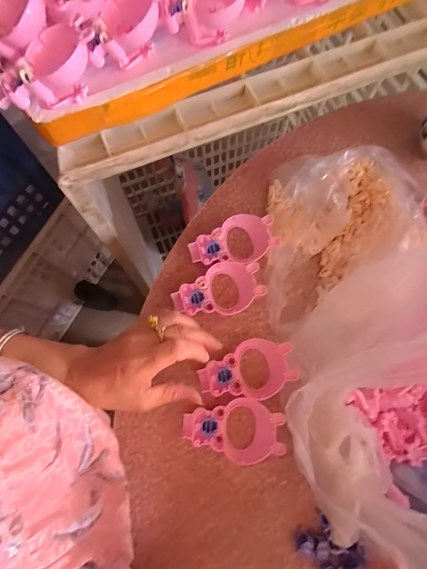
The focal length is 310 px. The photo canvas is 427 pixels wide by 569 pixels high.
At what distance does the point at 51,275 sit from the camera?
0.883 metres

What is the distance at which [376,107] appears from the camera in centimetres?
43.8

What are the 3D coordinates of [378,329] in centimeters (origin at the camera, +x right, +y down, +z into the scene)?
(16.0, 4.3, 30.1)

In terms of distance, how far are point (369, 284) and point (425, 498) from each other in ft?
0.678

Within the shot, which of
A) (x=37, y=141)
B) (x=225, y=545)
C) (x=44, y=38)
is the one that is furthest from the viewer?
(x=37, y=141)

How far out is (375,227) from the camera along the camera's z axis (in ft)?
1.180

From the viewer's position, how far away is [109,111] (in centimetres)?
29.8

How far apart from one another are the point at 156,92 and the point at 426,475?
0.466 meters

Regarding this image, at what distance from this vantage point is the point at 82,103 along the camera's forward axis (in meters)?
0.289

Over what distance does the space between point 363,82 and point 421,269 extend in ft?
0.728

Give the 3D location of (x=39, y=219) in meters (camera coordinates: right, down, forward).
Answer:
(-0.422, -0.158, 0.752)

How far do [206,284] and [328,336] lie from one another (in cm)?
14.4

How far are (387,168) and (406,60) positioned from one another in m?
0.122

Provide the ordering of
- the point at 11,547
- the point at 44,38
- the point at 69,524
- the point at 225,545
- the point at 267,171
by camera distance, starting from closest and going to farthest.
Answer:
the point at 11,547 → the point at 69,524 → the point at 44,38 → the point at 225,545 → the point at 267,171

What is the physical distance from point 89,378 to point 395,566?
0.259 metres

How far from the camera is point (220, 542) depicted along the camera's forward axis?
31.5 centimetres

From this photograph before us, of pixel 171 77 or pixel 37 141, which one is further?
pixel 37 141

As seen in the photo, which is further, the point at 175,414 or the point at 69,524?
the point at 175,414

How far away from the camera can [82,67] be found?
276mm

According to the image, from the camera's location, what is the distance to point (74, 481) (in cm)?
26.0

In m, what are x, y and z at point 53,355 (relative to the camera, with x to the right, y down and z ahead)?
(-0.159, 0.071, 0.310)

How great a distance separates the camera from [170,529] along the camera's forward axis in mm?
315

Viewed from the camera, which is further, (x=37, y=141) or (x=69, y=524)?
(x=37, y=141)
